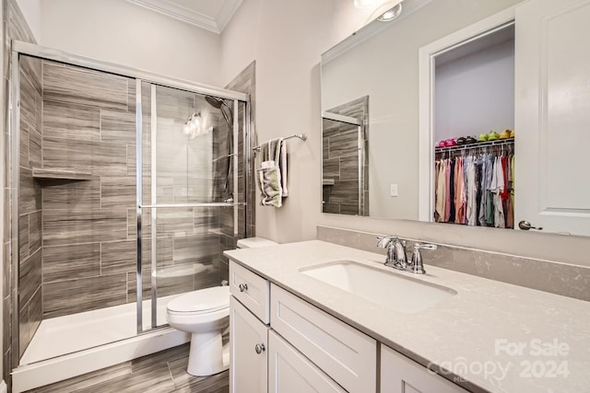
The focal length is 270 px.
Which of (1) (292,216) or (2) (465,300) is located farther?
(1) (292,216)

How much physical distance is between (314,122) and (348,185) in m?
0.47

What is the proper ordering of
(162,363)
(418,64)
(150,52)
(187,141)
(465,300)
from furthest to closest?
1. (150,52)
2. (187,141)
3. (162,363)
4. (418,64)
5. (465,300)

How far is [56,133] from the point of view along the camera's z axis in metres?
2.21

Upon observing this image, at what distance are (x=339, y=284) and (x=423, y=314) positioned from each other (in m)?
0.51

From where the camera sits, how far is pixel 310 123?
1682 millimetres

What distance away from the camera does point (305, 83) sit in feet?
5.67

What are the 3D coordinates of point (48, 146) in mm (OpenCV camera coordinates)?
(-1999, -403, 2182)

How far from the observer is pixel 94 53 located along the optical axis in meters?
2.41

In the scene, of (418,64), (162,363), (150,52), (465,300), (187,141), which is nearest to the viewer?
(465,300)

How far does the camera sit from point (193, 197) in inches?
86.2

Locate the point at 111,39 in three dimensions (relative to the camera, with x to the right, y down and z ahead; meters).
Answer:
(-1.70, -1.46, 2.49)

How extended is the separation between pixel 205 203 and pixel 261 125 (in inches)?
31.6

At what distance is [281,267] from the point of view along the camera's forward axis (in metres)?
1.03

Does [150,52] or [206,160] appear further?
[150,52]

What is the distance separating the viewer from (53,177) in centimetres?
200

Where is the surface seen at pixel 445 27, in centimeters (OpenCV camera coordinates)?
(58, -65, 103)

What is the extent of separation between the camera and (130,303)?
2.49 metres

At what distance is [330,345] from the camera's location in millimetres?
688

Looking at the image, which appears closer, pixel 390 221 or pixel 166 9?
pixel 390 221

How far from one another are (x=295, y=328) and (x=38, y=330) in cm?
236

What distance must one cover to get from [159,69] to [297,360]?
297cm

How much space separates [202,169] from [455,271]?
1.90 meters
